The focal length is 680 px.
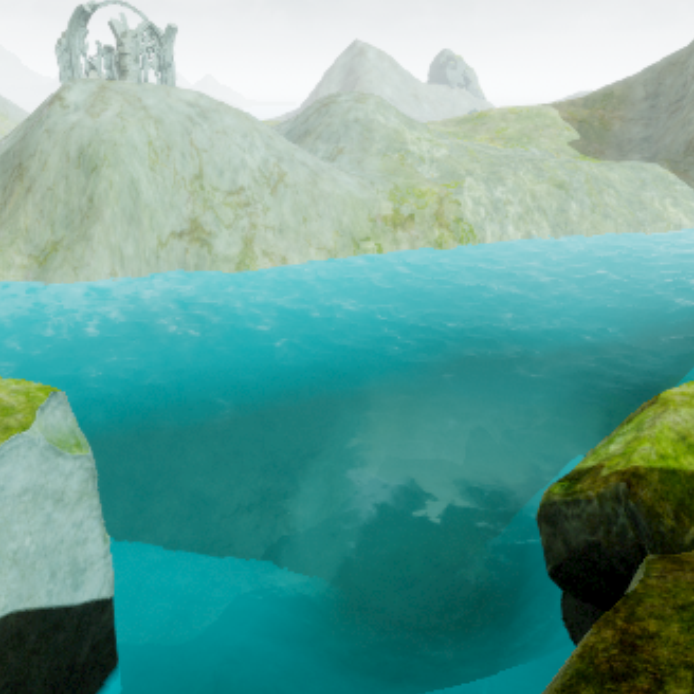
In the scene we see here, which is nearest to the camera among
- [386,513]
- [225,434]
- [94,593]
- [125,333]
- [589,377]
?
[94,593]

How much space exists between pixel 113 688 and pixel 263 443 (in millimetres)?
17581

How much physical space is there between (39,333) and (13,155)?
32.8 feet

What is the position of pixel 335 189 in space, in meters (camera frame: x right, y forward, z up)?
(-0.53, 36.09, 8.65)

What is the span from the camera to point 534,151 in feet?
158

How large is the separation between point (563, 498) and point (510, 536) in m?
11.9

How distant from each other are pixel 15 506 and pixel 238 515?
18.0m

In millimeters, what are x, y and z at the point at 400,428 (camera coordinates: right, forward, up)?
(2398, 29018, -3268)

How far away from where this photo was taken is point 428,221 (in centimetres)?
3693

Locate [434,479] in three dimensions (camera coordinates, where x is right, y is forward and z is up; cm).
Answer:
(360, 2738, -507)

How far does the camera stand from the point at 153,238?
32728 millimetres

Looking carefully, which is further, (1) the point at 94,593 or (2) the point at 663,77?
(2) the point at 663,77

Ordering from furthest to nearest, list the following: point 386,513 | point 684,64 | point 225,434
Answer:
point 684,64 > point 225,434 > point 386,513

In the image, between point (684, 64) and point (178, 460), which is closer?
point (178, 460)

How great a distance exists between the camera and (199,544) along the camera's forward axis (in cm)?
2565

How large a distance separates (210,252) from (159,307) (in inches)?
136

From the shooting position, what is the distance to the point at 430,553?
76.9ft

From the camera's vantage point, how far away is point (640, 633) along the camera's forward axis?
4920 mm

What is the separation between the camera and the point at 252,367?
29.3 meters

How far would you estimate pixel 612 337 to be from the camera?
34.0 meters

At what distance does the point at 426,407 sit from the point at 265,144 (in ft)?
54.1

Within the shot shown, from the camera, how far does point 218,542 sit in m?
25.6

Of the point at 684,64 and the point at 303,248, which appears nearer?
the point at 303,248
